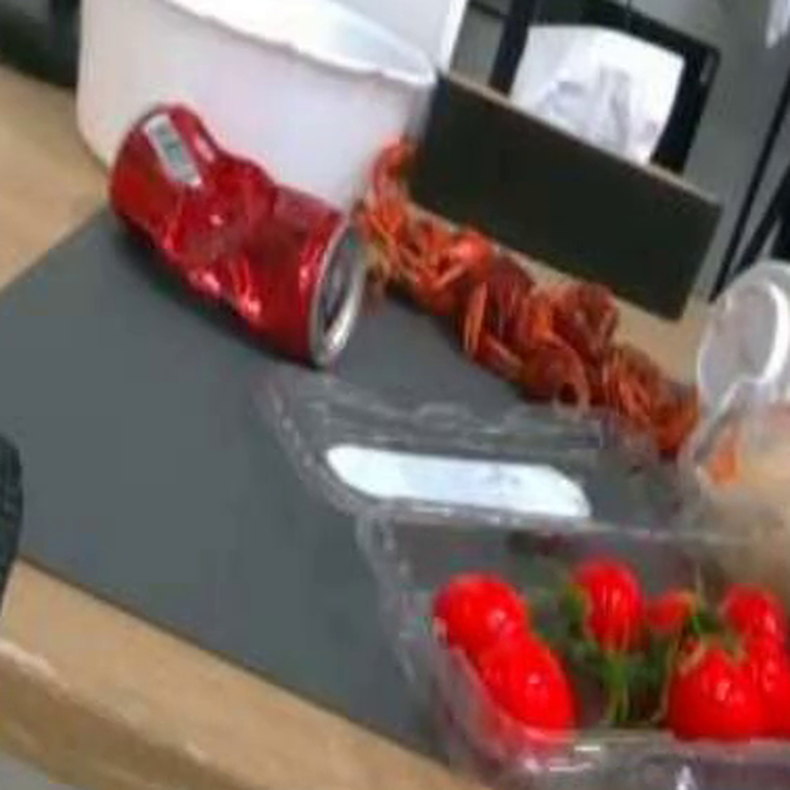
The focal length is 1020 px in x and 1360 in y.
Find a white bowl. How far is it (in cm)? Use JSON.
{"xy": [304, 88], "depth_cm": 52.4}
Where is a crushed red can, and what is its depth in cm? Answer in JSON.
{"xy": [256, 245], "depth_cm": 45.4}
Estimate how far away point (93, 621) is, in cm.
28.1
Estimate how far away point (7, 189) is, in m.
0.498
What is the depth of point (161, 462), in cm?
35.5
